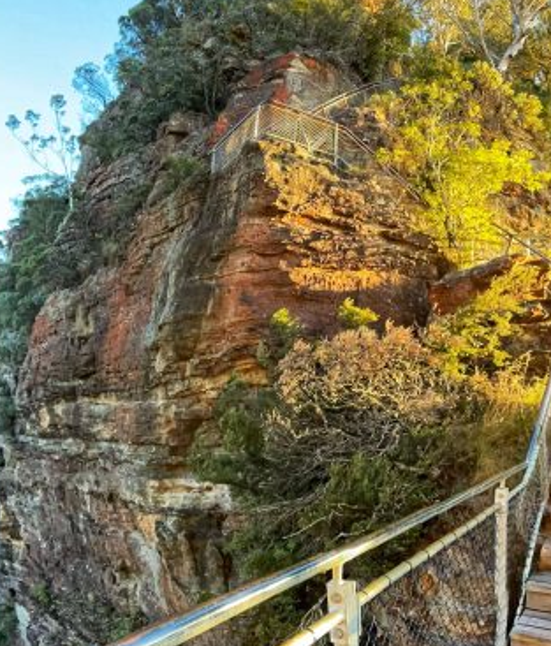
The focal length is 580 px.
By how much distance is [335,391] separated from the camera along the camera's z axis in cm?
692

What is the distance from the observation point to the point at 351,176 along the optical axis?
34.3ft

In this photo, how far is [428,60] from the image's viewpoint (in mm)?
14270

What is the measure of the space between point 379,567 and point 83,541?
8190 mm

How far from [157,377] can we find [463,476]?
5619mm

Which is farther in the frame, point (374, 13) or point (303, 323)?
point (374, 13)

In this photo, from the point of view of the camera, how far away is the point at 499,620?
364 centimetres

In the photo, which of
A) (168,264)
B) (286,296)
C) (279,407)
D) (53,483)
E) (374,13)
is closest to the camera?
(279,407)

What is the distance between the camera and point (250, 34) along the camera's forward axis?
15.3 meters

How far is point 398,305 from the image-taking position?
8.82 m

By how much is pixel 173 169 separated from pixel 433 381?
7.48 metres

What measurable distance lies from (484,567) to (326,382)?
305 centimetres

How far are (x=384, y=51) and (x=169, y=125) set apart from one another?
571 cm

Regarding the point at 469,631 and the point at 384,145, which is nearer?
the point at 469,631

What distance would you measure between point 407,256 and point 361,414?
362 cm

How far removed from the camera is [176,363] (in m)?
9.38

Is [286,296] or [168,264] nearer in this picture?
[286,296]

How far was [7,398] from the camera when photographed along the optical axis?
51.8ft

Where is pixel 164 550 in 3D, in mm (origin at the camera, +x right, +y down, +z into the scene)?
(-1702, 3604, 9171)

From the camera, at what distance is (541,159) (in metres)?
14.1

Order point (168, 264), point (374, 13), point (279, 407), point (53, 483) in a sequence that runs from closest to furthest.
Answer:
point (279, 407)
point (168, 264)
point (53, 483)
point (374, 13)

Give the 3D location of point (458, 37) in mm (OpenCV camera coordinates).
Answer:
(5211, -7939, 16366)

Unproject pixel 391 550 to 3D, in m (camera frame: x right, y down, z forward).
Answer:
(1.14, 2.21, 5.41)
